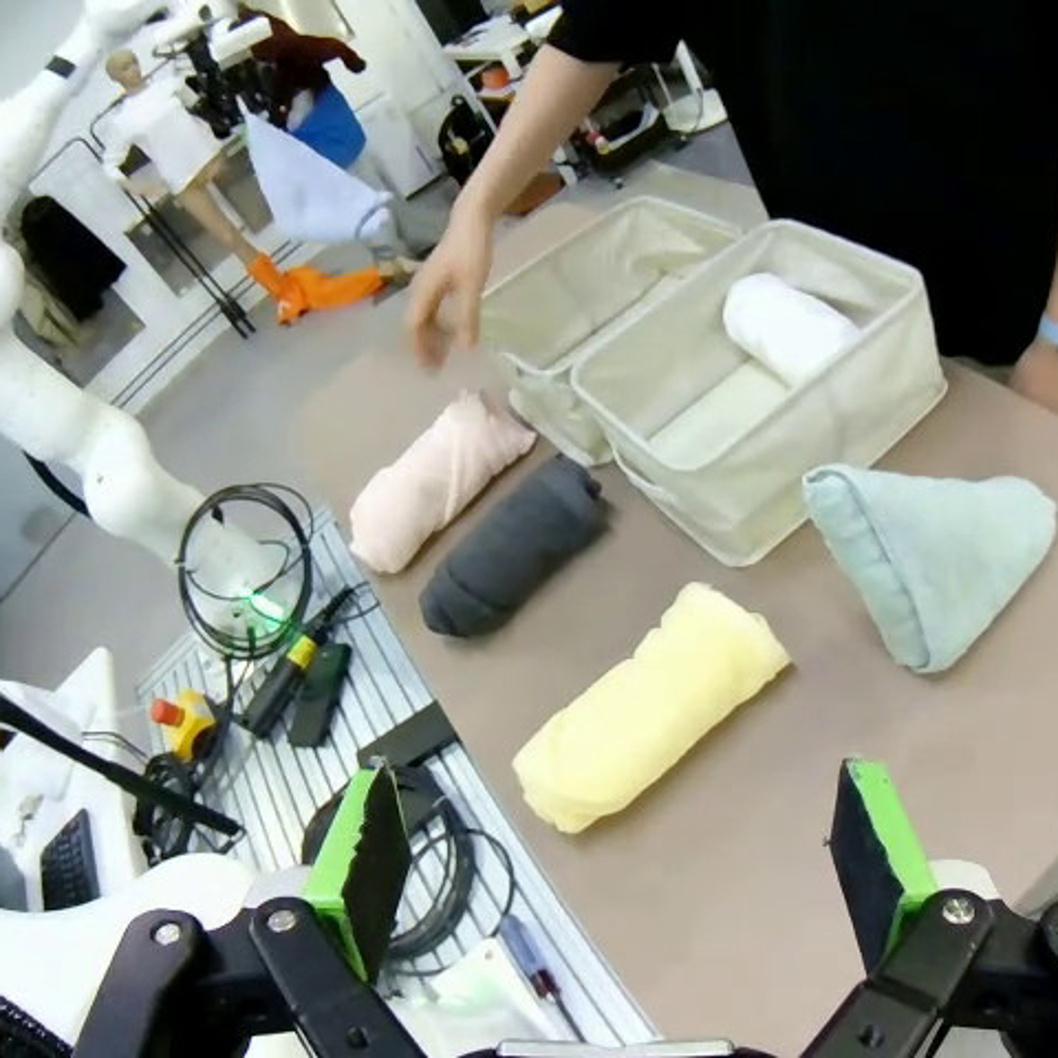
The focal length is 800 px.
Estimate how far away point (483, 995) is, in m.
0.689
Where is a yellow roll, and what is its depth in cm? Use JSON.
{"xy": [710, 655], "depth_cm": 58.9}
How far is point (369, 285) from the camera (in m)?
3.409
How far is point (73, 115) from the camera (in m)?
2.826
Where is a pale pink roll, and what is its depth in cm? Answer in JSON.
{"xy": [417, 494], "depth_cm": 84.0}
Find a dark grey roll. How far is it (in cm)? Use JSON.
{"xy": [549, 516], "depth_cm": 75.0}
